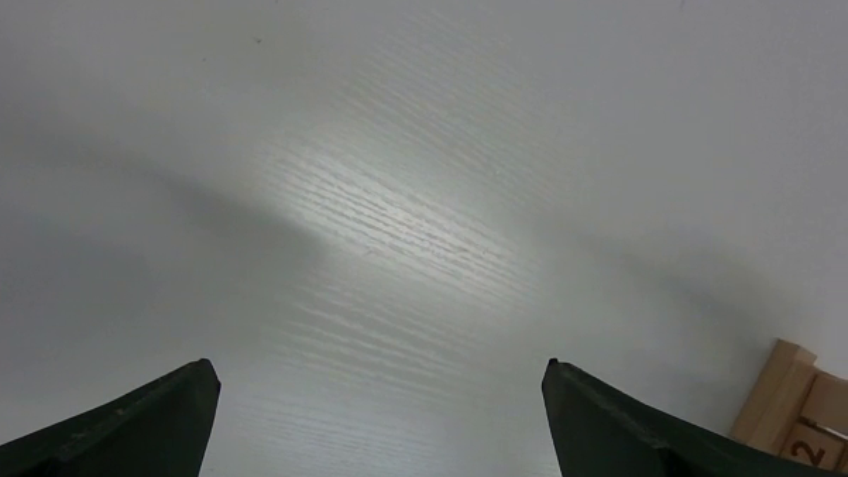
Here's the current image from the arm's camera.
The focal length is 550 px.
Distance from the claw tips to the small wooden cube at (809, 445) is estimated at 0.34 m.
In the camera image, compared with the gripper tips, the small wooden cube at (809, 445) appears lower.
